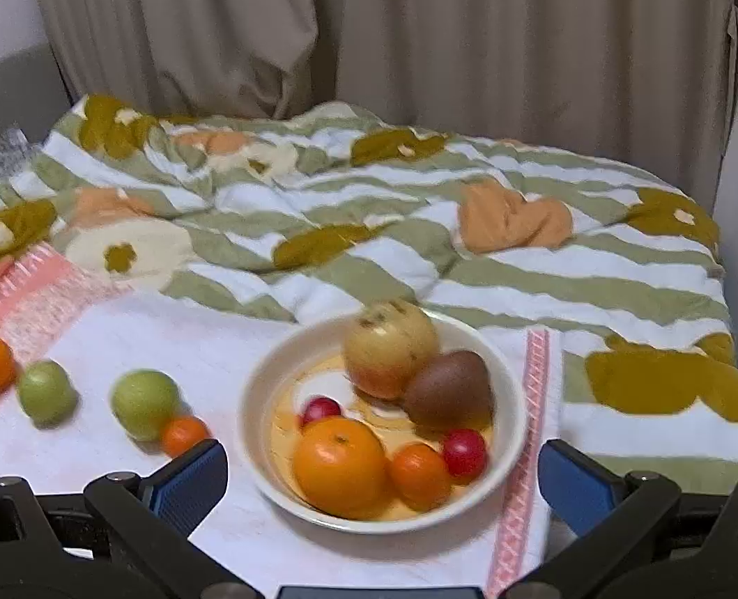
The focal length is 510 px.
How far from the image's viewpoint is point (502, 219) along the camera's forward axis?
2.979 ft

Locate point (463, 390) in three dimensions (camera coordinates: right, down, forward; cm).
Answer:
(6.2, 6.0, 33.8)

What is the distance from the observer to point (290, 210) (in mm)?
991

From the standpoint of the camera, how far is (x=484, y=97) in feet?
4.46

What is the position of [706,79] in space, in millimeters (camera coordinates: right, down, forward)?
(851, -574, 1033)

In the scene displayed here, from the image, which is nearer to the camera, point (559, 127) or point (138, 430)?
point (138, 430)

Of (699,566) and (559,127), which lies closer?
(699,566)

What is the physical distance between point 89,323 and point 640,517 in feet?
1.76

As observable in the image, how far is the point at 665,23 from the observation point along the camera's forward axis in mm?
1034

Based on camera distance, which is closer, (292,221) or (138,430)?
(138,430)

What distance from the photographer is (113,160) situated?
3.735 ft

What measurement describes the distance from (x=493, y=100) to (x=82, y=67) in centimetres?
140.3

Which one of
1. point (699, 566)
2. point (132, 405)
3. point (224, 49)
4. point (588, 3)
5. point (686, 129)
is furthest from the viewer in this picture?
point (224, 49)

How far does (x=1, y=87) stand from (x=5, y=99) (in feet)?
0.15

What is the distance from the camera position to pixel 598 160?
1205 mm

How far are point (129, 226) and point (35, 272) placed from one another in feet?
1.29

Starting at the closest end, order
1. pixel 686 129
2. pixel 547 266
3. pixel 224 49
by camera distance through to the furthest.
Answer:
pixel 547 266 → pixel 686 129 → pixel 224 49

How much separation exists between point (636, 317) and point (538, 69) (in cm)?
84.2

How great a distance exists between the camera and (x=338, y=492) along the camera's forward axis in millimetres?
289

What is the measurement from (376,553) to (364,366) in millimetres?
130

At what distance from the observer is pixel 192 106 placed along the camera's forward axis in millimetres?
1498

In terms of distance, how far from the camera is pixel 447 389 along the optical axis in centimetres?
33.9

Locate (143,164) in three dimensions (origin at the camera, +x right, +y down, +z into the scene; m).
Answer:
(-0.533, -0.324, 1.122)
